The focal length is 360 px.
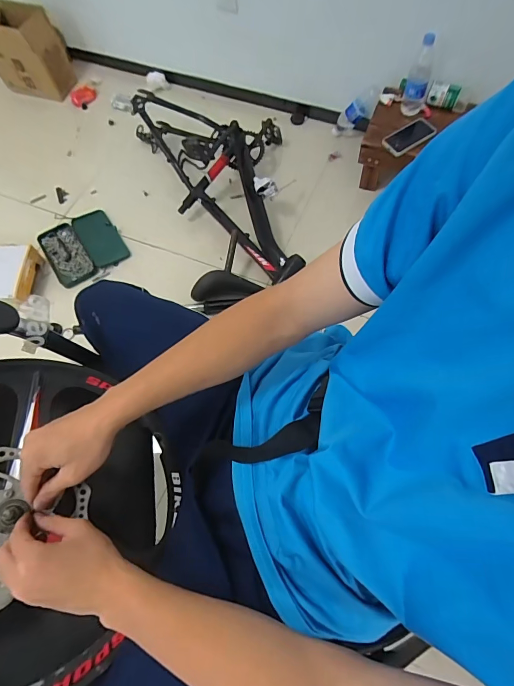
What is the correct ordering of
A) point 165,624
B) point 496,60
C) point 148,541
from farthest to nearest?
point 496,60 > point 148,541 > point 165,624

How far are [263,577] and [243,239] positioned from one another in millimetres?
1013

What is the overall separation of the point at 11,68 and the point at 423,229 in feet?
6.21

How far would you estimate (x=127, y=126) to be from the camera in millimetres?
1529

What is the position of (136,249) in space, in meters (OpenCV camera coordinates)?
(-0.404, -0.310, 1.303)

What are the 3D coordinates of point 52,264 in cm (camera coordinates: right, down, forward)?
(-67.2, -25.3, 128.6)

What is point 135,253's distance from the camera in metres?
1.30

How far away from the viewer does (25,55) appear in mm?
1455

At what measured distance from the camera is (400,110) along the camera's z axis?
1253mm

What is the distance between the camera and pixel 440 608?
0.781 ft

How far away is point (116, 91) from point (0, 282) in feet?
3.03

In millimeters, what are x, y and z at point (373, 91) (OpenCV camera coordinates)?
(439, -918, 1376)

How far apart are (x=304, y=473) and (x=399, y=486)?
4.15 inches

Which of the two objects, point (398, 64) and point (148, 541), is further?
point (398, 64)

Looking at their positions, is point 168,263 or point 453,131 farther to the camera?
point 168,263

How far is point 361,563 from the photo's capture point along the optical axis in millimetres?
298

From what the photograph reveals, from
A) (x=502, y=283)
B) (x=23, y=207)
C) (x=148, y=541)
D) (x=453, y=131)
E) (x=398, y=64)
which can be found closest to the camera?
(x=502, y=283)

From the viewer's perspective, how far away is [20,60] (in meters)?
1.48

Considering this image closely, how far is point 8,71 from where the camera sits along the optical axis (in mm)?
1541

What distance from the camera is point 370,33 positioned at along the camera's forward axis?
42.95 inches

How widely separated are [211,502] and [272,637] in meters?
0.18

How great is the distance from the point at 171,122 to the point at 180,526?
136.8cm

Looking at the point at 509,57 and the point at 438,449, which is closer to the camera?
the point at 438,449
